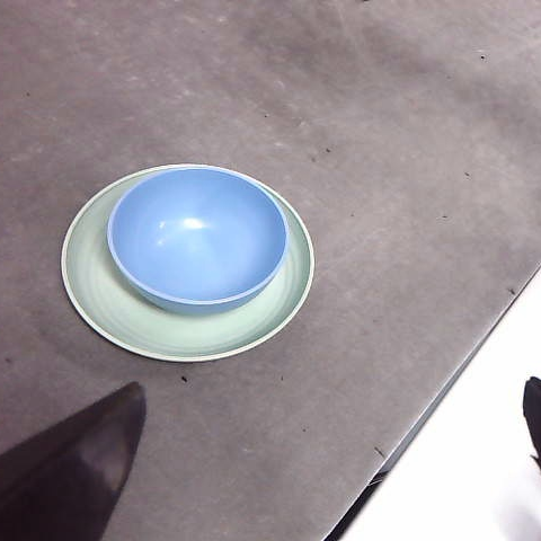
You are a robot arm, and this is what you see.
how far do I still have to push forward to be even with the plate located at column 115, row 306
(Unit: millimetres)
266 mm
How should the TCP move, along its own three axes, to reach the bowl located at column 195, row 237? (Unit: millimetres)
left 127 mm; down 60 mm; forward 333 mm
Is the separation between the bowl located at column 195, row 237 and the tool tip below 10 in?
no
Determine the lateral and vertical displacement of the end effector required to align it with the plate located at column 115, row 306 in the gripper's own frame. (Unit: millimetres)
left 176 mm; down 97 mm
